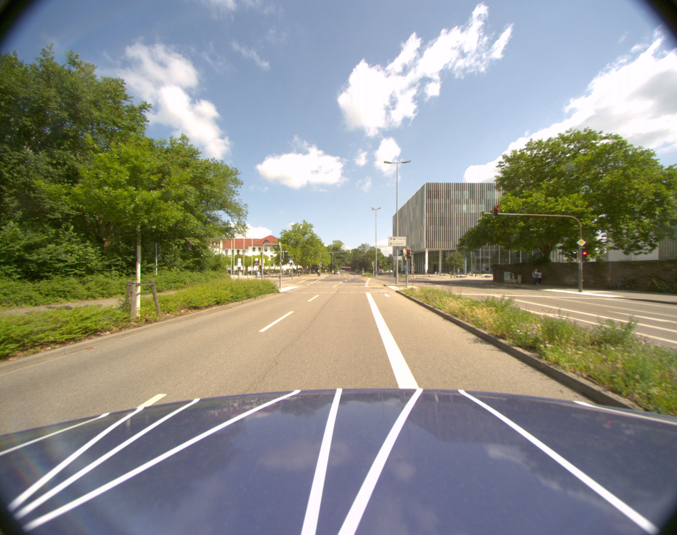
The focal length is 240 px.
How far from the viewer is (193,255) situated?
19.6 meters

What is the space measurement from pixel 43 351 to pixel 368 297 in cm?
1172

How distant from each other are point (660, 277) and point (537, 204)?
29.9ft

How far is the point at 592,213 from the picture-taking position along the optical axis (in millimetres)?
19897

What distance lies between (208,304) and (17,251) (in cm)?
725

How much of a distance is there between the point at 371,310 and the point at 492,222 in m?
22.9

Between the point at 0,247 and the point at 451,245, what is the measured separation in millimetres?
78537

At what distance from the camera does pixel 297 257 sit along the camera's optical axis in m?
48.8

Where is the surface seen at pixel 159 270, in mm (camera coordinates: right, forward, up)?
(-12115, 15982, -6)

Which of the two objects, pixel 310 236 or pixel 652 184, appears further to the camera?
pixel 310 236

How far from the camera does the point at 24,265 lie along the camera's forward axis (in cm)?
972

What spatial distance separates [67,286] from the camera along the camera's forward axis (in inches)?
392

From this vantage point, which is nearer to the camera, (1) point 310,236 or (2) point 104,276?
(2) point 104,276

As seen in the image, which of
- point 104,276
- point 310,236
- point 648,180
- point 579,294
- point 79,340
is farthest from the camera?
point 310,236

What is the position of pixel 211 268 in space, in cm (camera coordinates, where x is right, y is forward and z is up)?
(-1232, 2288, 16)

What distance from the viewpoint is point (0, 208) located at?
10309 millimetres

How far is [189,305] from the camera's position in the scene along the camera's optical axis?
853 centimetres

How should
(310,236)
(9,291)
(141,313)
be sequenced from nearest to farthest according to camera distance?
(141,313), (9,291), (310,236)

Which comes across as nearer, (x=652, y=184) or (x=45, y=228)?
(x=45, y=228)

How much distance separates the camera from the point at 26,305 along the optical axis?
8659 mm

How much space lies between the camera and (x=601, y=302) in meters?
12.6

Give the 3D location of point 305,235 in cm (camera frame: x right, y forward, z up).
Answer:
(-762, 5313, 777)

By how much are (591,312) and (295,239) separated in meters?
50.6
